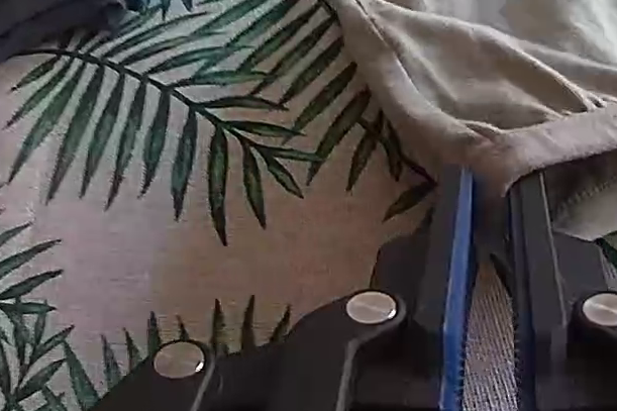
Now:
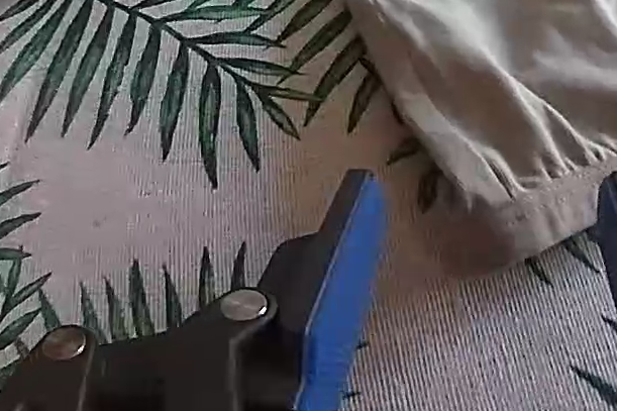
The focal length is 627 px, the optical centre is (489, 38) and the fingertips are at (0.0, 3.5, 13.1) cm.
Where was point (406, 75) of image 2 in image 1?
[414, 123]
